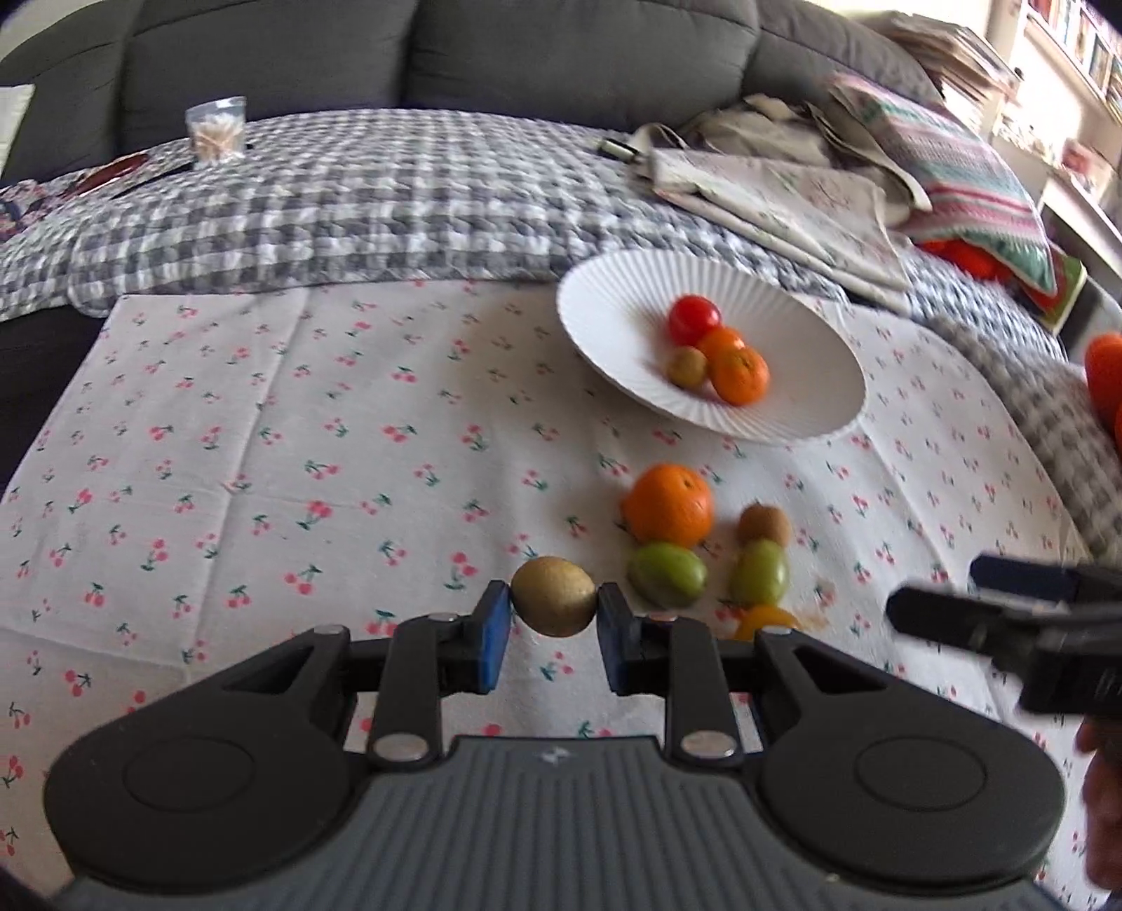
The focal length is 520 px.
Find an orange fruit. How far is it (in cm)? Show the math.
Location: (667, 504)
Edge pixels: (623, 500), (713, 509)
Size in pixels = √((713 - 623)² + (509 - 500)²) = 90 px
Actual size ≈ 4.3 cm
Distance from the camera = focal length × actual size / size in pixels = 520 × 4.3 / 90 = 24.8 cm
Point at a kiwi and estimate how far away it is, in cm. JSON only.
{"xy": [761, 520], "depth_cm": 24.8}
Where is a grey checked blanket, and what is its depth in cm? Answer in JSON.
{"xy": [333, 197], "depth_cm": 36.5}
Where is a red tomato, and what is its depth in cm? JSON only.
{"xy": [695, 314], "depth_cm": 34.6}
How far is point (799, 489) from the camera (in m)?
0.289
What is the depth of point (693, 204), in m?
0.437
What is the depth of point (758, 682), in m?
0.089
